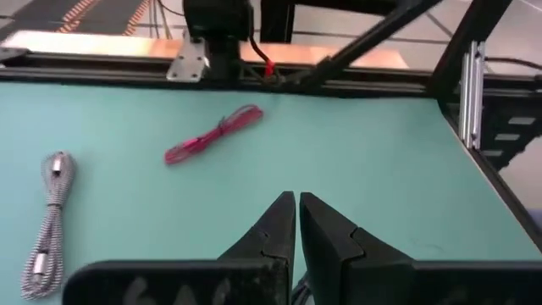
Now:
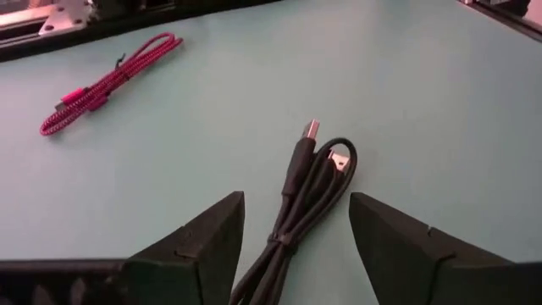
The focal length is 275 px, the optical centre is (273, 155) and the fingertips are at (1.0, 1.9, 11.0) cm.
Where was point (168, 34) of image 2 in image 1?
[254, 105]
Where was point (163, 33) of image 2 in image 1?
[251, 104]
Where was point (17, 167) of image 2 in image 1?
[146, 182]
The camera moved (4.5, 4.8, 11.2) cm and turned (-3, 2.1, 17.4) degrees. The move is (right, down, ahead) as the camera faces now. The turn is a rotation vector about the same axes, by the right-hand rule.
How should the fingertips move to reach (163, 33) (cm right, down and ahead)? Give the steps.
Same point in image 1: (251, 104)
Lens distortion: small
Without the rotation = (251, 104) rotated by (3, -2.1, -17.4) degrees = (224, 100)
Parallax in y = 100 - 33 = 67 px
Pixels from centre = 100 - 155 = -55 px
Depth = (focal length × move down - pixels from centre × move ahead) / parallax = (275 × 4.8 - (-55) × 11.2) / 67 = (1320 - (-616)) / 67 = 1936 / 67 = 28.9 cm
Right of the camera ≈ -11.7 cm
Down from the camera ≈ -13.0 cm
Offset = (right, down, depth) - fingertips = (-11.7, -13.0, 28.9) - (1.0, 1.9, 11.0) = (-12.7, -14.9, 17.9) cm
Between the fingers? no
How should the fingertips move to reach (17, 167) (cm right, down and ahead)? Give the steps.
Same point in image 1: (146, 182)
Lens distortion: small
Without the rotation = (146, 182) rotated by (3, -2.1, -17.4) degrees = (147, 207)
Parallax in x = 147 - 17 = 130 px
Pixels from centre = 147 - 273 = -126 px
Depth = (focal length × move right - pixels from centre × move ahead) / parallax = (275 × 4.5 - (-126) × 11.2) / 130 = (1237.5 - (-1411.2)) / 130 = 2648.7 / 130 = 20.4 cm
Right of the camera ≈ -19.2 cm
Down from the camera ≈ 0.9 cm
Offset = (right, down, depth) - fingertips = (-19.2, 0.9, 20.4) - (1.0, 1.9, 11.0) = (-20.2, -1.0, 9.4) cm
Between the fingers? no
